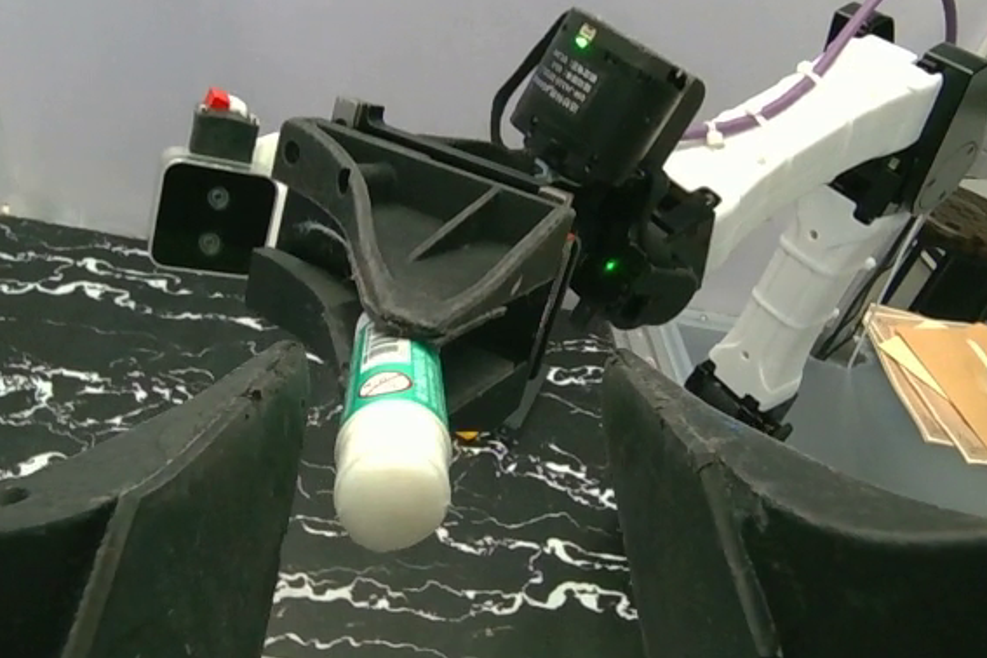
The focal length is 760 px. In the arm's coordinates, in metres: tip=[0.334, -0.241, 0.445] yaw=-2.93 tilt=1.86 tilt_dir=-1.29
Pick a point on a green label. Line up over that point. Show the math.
Green label: at (392, 362)
Spot straight below the gripper: (449, 361)
Offset right in the image ≈ -0.011 m
Offset up in the image ≈ -0.009 m
Image right, in the arm's axes = (cos(yaw), sin(yaw)) = (cos(-2.93), sin(-2.93)) = (-0.978, -0.210)
Image up, in the arm's axes = (-sin(yaw), cos(yaw)) = (0.210, -0.978)
Move = offset right × image right + offset up × image up = -0.011 × (-0.978, -0.210) + (-0.009) × (0.210, -0.978) = (0.009, 0.011) m
New position = tip + move = (0.334, -0.241) + (0.009, 0.011) = (0.343, -0.230) m
Length of the move = √(0.009² + 0.011²) = 0.014 m
Lined up before moving (within 0.02 m)? 0.014 < 0.02, so yes
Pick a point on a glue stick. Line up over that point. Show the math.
Glue stick: at (392, 449)
Spot straight below the gripper: (449, 361)
Offset right in the image ≈ -0.010 m
Offset up in the image ≈ -0.038 m
Image right, in the arm's axes = (cos(yaw), sin(yaw)) = (cos(-2.93), sin(-2.93)) = (-0.978, -0.210)
Image up, in the arm's axes = (-sin(yaw), cos(yaw)) = (0.210, -0.978)
Move = offset right × image right + offset up × image up = -0.010 × (-0.978, -0.210) + (-0.038) × (0.210, -0.978) = (0.002, 0.039) m
New position = tip + move = (0.334, -0.241) + (0.002, 0.039) = (0.336, -0.202) m
Length of the move = √(0.002² + 0.039²) = 0.039 m
Lined up before moving (within 0.02 m)? 0.039 ≥ 0.02, so no
